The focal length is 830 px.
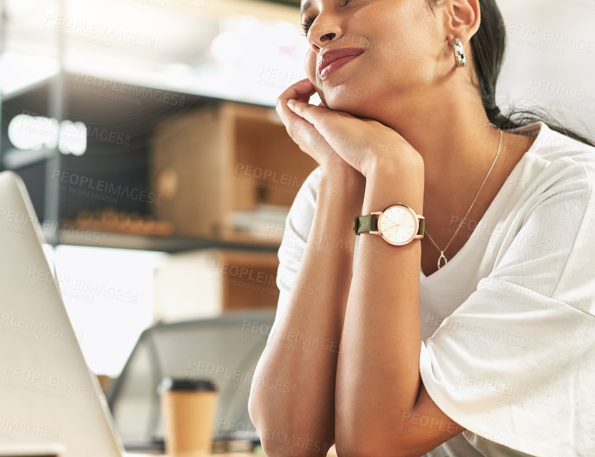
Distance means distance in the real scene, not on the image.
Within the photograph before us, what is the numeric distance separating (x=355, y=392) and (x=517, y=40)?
9.71 ft

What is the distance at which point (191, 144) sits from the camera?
11.8 ft

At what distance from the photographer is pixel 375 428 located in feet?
3.20

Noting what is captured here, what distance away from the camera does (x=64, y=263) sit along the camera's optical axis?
306 cm

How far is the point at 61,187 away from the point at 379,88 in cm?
215

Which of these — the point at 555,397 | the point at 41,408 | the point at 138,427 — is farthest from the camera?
the point at 138,427

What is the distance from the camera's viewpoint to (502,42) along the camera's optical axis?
1.48m

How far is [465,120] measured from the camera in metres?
1.32

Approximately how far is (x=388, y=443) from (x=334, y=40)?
1.97 feet

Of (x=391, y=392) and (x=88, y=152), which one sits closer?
(x=391, y=392)

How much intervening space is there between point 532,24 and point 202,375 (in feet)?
7.20

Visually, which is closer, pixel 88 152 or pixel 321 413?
pixel 321 413

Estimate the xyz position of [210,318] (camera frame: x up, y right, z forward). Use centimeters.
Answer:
(-25, -24, 233)

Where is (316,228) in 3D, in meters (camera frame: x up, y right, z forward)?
(0.00, 0.03, 1.22)

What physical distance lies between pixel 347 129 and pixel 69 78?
87.3 inches

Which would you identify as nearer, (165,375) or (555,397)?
(555,397)

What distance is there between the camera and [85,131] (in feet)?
11.0

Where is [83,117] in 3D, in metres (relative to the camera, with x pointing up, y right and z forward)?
(0.45, -0.87, 3.35)

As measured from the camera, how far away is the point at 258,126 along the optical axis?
3740 millimetres

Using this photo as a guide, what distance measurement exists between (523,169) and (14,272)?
31.1 inches

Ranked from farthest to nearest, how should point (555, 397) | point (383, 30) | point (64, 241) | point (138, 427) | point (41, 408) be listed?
point (64, 241) > point (138, 427) > point (383, 30) > point (555, 397) > point (41, 408)

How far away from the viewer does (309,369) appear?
44.0 inches

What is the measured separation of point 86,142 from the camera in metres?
3.38
